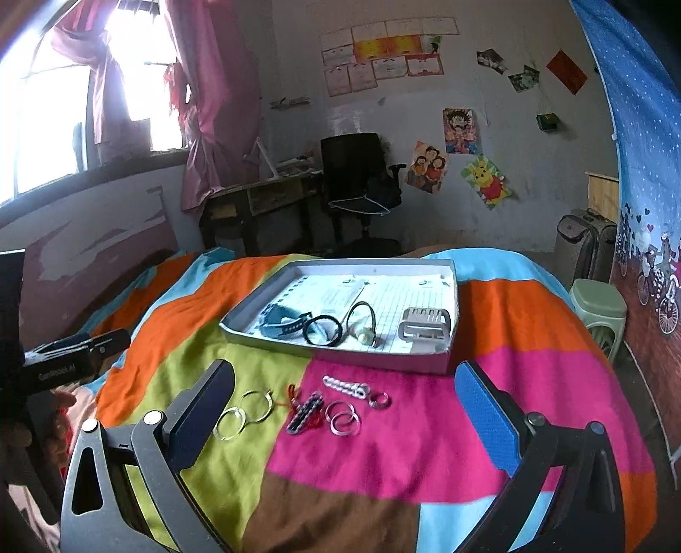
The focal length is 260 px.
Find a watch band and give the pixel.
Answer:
(283,325)

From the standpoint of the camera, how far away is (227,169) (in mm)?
1349

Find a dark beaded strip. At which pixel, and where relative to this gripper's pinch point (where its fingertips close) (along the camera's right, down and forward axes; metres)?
[304, 412], offset (-0.041, 0.096, 0.124)

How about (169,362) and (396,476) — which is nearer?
(396,476)

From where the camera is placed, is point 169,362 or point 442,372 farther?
point 169,362

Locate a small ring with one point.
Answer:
(379, 400)

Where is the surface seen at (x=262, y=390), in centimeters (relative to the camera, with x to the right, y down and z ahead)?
(-9.8, 12.6, 29.3)

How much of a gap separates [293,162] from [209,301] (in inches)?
59.82

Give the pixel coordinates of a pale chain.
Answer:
(344, 387)

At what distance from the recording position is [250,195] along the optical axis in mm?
1138

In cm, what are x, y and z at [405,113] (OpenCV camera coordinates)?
(48.7, -133.8, 165.1)

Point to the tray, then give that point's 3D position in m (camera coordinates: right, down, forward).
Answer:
[340, 355], at (-0.002, 0.081, 0.306)

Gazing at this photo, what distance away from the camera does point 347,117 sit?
1.809 meters

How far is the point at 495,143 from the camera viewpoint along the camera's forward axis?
59.33 inches

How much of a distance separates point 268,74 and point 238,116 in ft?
2.594

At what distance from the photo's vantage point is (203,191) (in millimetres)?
1135

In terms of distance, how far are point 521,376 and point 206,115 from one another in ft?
5.858

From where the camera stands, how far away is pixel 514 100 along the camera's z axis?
127.0 cm

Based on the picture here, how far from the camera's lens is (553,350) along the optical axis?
245 millimetres

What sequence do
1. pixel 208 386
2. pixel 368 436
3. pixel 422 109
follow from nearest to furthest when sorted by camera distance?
pixel 208 386
pixel 368 436
pixel 422 109

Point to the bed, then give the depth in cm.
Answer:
(425, 446), 20.0 cm

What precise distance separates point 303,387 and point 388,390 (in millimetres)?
101

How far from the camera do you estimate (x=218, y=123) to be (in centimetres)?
123.3
